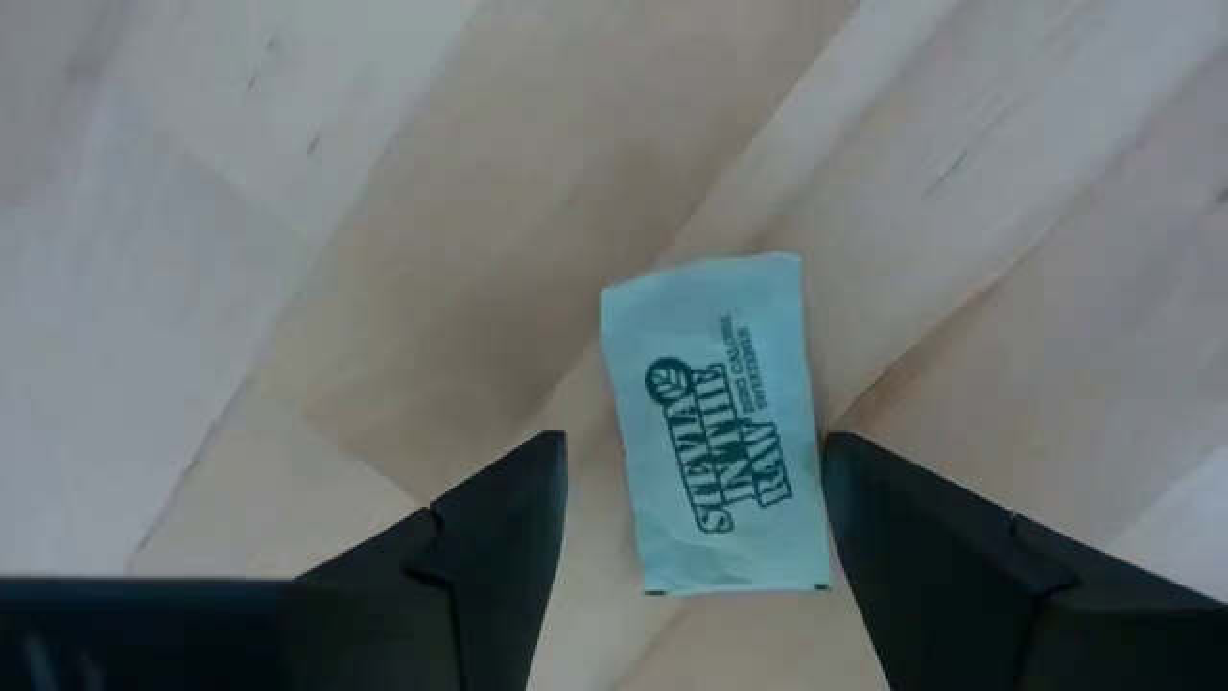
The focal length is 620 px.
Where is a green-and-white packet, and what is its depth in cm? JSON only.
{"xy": [701, 323], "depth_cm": 10.6}
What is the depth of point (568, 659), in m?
0.121
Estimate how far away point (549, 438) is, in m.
0.102
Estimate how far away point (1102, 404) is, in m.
0.104
